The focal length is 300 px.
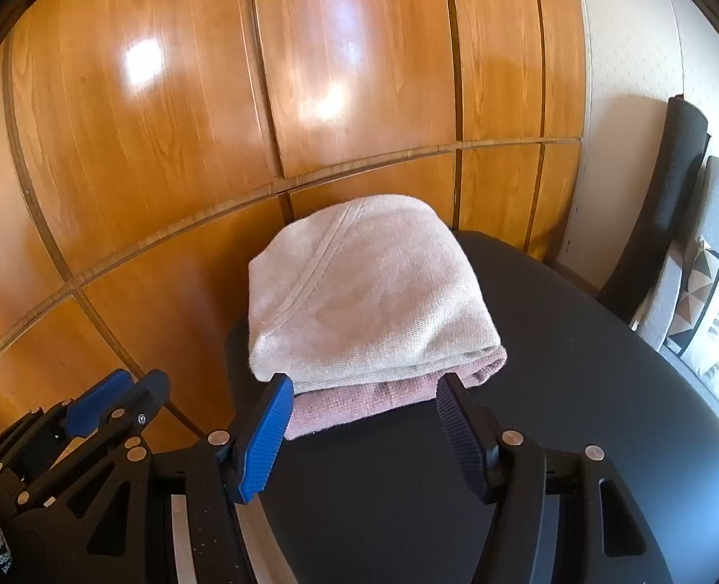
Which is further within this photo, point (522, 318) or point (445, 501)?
point (522, 318)

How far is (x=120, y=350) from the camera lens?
559 mm

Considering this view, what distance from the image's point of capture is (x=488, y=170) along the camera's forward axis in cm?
88.7

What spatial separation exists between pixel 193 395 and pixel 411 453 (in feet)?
2.317

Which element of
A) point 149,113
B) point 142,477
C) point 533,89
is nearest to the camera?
point 142,477

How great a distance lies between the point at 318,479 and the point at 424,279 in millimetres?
298

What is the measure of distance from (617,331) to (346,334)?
53.2cm

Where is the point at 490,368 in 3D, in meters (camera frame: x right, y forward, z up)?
(0.190, 0.393, -0.110)

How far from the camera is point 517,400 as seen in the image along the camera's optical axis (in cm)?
37.0

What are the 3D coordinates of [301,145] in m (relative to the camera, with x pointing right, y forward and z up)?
(-0.122, 0.563, 0.307)

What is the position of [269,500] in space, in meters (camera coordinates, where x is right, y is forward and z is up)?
(-0.125, 0.326, -0.286)

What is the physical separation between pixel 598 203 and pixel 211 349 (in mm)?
1888

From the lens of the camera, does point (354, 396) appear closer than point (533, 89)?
Yes

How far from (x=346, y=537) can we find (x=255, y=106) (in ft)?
2.325

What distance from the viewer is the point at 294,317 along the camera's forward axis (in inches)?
16.02

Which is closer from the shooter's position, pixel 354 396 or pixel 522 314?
pixel 354 396

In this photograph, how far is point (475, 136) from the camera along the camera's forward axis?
782 mm

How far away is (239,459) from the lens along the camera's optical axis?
0.223ft

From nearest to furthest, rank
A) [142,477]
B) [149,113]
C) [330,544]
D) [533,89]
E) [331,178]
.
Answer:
[142,477] < [330,544] < [149,113] < [331,178] < [533,89]

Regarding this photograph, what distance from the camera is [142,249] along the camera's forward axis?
0.496 metres

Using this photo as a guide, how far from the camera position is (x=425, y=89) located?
2.030 ft

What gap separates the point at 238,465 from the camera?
0.216ft

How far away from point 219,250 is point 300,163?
0.833 feet
